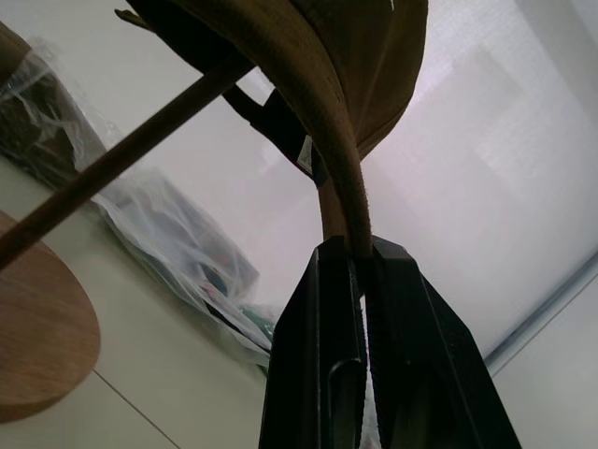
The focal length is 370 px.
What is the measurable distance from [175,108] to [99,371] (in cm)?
18.2

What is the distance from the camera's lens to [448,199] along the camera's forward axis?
74.9 centimetres

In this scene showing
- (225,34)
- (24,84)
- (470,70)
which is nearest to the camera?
(225,34)

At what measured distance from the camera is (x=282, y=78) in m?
0.064

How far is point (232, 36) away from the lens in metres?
0.063

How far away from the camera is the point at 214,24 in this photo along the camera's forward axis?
0.063 m

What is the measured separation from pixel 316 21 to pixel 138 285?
0.340 metres

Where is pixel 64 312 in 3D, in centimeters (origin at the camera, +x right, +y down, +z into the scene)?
(-13.5, 5.2, 21.4)

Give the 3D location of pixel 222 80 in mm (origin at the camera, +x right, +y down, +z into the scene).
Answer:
(-21, -41, 106)

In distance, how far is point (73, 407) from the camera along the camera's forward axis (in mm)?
182

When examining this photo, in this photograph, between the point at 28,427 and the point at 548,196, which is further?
the point at 548,196

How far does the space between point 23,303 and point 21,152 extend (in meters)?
0.219

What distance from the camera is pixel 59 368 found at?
0.181m

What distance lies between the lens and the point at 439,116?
0.713 m

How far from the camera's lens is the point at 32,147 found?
1.135 ft

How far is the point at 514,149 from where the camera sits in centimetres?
75.0

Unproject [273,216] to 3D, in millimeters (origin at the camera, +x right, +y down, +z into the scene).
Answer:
(-38, -14, 670)

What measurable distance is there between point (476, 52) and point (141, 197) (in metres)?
0.664

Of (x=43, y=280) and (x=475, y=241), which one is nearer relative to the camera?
(x=43, y=280)

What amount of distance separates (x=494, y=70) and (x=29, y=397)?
843 mm

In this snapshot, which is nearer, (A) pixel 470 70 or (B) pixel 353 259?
(B) pixel 353 259

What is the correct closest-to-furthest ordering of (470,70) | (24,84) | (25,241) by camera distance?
(25,241) < (24,84) < (470,70)

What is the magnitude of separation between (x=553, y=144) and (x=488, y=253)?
258 mm
